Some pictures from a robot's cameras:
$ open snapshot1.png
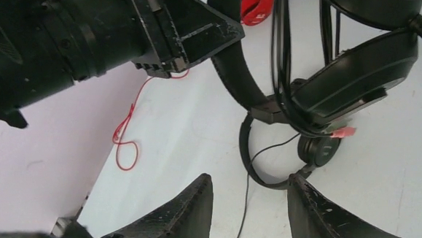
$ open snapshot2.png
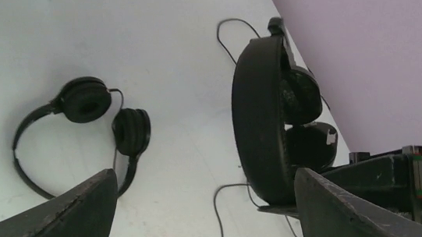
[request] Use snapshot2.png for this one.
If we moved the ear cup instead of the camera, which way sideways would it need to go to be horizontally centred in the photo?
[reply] left
